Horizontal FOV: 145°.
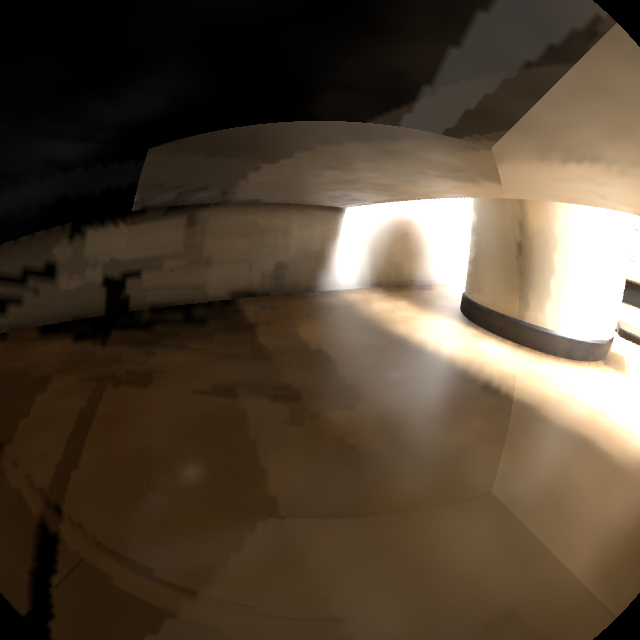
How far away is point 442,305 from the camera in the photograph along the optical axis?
0.354 metres

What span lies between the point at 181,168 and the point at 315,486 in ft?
0.640

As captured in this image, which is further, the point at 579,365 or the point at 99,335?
the point at 99,335

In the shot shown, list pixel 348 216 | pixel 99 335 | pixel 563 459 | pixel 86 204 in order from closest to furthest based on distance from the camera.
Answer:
1. pixel 563 459
2. pixel 86 204
3. pixel 99 335
4. pixel 348 216

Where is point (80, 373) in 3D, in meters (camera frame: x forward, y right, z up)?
(0.135, -0.191, -0.043)

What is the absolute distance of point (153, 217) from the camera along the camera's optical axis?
0.272 m

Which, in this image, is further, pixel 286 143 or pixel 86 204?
pixel 86 204

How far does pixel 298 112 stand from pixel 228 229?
28.0cm

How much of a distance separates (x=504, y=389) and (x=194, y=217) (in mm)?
388

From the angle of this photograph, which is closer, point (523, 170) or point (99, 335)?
point (523, 170)

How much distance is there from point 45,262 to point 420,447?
47.7cm

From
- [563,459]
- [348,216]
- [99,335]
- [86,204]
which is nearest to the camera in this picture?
[563,459]

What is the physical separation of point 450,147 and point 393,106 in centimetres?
4.8

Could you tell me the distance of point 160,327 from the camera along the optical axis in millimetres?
239

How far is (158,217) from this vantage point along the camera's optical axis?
27.5 centimetres

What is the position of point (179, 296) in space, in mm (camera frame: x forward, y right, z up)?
(321, -199, 33)

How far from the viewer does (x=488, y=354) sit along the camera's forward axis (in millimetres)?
193

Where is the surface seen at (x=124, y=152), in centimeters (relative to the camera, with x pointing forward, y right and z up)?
(8.1, -9.9, 8.5)

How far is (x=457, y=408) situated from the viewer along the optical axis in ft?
0.416

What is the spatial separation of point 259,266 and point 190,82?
32.1cm

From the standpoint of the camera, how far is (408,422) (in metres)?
0.119

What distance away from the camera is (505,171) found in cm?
10.2

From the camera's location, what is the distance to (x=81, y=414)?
0.316ft
